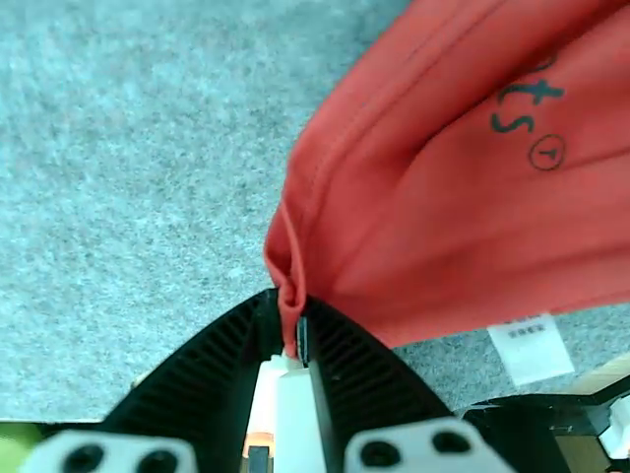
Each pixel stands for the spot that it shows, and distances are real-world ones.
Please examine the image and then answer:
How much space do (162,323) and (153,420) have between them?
0.13m

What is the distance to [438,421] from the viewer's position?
8.0cm

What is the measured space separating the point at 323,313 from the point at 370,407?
0.04m

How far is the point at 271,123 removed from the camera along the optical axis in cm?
14.9

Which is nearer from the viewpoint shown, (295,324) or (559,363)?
(295,324)

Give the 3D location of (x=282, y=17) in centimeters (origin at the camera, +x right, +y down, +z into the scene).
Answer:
(-0.6, -6.2, 13.0)

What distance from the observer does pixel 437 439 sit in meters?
0.08

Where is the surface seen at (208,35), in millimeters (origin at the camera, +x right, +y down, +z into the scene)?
(-28, -57, 132)

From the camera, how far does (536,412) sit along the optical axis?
0.27 metres

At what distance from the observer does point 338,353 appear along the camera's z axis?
4.01 inches

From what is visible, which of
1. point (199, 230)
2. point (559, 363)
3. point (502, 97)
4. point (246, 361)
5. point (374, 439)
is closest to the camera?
point (374, 439)

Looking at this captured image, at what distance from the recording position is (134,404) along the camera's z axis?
8.5 centimetres

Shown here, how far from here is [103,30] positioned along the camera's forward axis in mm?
130

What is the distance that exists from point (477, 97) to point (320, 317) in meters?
0.08

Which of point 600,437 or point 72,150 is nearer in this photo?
point 72,150

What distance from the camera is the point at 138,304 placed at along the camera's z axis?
20.0 centimetres

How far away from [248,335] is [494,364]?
176mm

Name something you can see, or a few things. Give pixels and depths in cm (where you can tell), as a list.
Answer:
- red shirt (472, 198)
- white tag (526, 345): 23.0 cm
